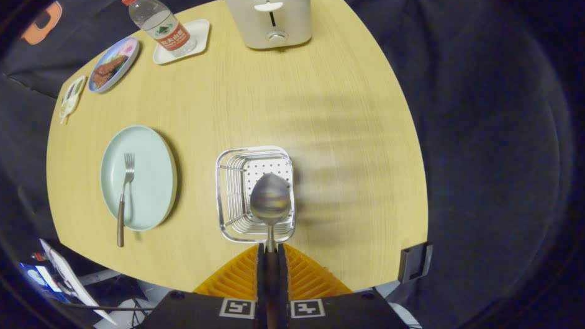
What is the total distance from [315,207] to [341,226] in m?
0.06

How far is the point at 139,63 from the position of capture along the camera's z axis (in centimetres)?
32.1

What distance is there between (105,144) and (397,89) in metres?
0.62

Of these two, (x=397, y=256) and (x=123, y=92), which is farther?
(x=123, y=92)

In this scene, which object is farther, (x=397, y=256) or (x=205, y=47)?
(x=205, y=47)

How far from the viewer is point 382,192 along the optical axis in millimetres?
285

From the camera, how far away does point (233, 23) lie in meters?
0.32

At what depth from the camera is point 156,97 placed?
1.020 feet

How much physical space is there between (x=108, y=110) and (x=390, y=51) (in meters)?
0.66

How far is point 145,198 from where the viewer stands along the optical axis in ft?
0.94

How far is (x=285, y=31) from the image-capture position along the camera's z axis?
0.25 metres

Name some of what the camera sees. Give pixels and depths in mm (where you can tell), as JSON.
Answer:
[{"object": "wire cutlery holder", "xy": [230, 193]}, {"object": "pale green plate", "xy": [152, 168], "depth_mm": 290}, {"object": "patterned dish", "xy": [113, 64]}, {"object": "wooden table", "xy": [344, 180], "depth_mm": 289}, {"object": "white toaster", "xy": [267, 4]}, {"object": "water bottle", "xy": [159, 24]}]

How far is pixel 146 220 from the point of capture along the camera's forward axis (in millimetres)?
277

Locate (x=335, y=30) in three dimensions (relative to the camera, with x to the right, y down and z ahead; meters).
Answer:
(0.095, -0.308, 0.309)

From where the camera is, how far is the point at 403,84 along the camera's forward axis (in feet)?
0.99

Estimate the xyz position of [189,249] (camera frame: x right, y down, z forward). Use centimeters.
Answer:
(-17.8, 17.5, 28.7)

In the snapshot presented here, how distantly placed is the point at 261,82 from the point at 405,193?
314mm
